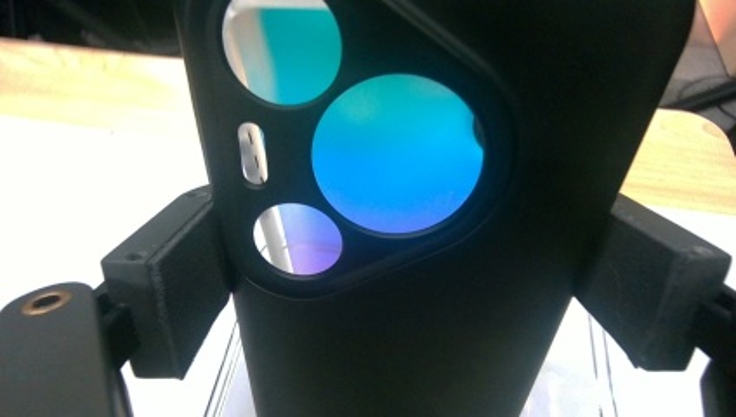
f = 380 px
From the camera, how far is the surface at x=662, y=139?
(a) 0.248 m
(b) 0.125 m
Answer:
a
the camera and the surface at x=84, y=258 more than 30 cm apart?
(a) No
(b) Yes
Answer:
a
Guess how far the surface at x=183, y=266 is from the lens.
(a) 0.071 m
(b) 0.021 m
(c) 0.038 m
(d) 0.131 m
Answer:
a
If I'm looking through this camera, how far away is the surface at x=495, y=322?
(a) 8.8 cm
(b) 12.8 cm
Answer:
a
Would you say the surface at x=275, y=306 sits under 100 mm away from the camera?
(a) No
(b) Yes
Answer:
b
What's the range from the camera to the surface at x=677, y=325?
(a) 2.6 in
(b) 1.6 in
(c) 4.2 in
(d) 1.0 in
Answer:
a
